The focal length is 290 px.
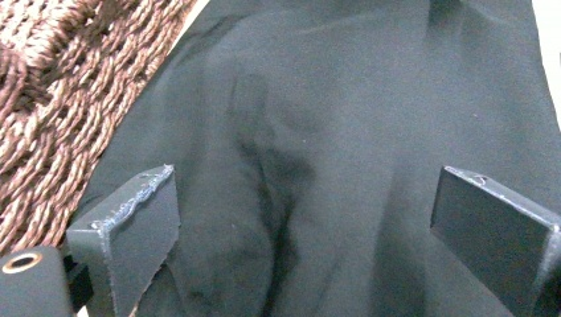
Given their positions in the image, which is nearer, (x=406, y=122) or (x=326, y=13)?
(x=406, y=122)

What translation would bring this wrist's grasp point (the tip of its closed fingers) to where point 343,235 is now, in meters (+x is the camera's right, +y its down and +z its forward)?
(0.014, 0.022, -0.004)

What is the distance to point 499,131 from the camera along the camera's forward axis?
0.430 ft

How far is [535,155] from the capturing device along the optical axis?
5.01 inches

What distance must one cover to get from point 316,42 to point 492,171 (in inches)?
3.93

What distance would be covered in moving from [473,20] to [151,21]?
184 millimetres

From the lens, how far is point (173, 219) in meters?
0.090

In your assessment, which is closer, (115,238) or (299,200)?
(115,238)

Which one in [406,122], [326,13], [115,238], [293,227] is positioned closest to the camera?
[115,238]

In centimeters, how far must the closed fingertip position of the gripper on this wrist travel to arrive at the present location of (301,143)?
1.5

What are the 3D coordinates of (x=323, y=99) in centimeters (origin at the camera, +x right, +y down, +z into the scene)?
(1.9, -2.7, 12.9)

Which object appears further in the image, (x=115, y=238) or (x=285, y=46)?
(x=285, y=46)

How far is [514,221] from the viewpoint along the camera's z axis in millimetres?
66

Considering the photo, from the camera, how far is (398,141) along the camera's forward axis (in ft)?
0.414

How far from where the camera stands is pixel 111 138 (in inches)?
6.06

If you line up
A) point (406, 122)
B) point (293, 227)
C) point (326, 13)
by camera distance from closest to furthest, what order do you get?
point (293, 227)
point (406, 122)
point (326, 13)

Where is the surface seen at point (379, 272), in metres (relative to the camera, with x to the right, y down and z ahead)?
(0.037, 0.043, 0.108)

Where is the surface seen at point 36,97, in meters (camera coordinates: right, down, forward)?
(-0.098, -0.025, 0.114)

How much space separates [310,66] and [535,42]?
12.7cm

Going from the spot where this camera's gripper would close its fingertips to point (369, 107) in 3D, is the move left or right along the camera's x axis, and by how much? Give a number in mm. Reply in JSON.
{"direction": "right", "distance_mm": 31}

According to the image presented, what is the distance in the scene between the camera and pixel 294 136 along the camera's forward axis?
0.122 meters

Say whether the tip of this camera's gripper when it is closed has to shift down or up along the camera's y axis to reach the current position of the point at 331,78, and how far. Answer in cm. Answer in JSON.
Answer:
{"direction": "up", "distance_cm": 4.5}

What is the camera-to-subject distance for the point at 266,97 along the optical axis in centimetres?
13.1

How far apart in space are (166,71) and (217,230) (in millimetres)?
93

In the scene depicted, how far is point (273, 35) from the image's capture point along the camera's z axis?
151 mm

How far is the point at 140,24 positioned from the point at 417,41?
15.4 cm

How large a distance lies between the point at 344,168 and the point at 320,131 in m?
0.019
